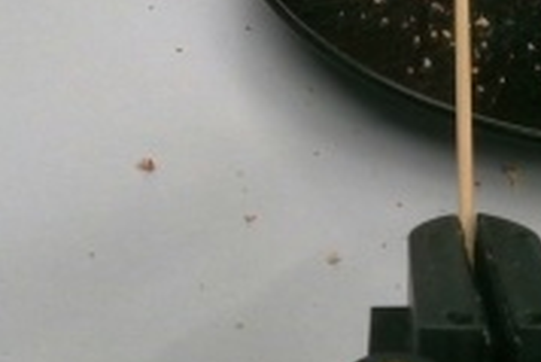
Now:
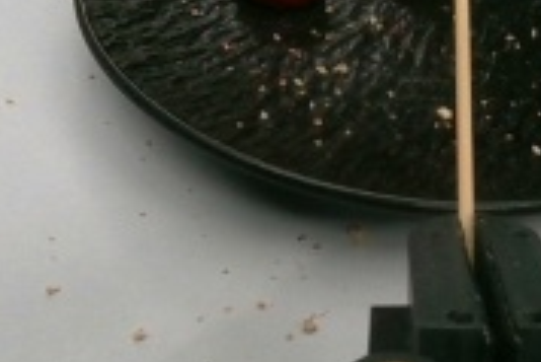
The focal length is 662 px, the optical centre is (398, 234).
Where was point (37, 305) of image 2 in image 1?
[239, 231]
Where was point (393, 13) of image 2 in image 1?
out of view
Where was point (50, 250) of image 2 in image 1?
[241, 184]
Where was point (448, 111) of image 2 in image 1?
out of view
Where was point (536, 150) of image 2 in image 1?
out of view
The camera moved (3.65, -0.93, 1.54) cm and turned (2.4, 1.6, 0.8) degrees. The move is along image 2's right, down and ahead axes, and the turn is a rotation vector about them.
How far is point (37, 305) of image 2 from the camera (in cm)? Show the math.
In image 1: (239, 231)
Lens distortion: small
Without the rotation = (239, 231) rotated by (-2.4, -1.6, -0.8) degrees = (219, 261)
Parallax in x = 219 - 37 = 182 px
Pixels from centre = 219 - 398 = -179 px
Depth = (focal length * move right - pixels from centre * move ahead) / parallax = (662 * 3.65 - (-179) * 1.54) / 182 = (2416.3 - (-275.66)) / 182 = 2691.96 / 182 = 14.8 cm
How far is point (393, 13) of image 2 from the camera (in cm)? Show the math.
In image 1: out of view, so can't triangulate
Depth: about 22.0 cm
